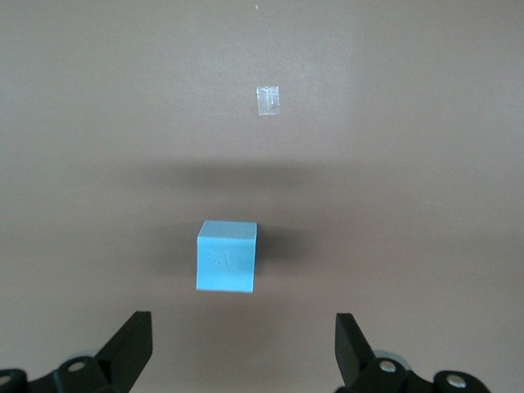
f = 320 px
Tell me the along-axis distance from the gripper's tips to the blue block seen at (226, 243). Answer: 16.0 cm
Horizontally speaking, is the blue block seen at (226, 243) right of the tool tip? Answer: no
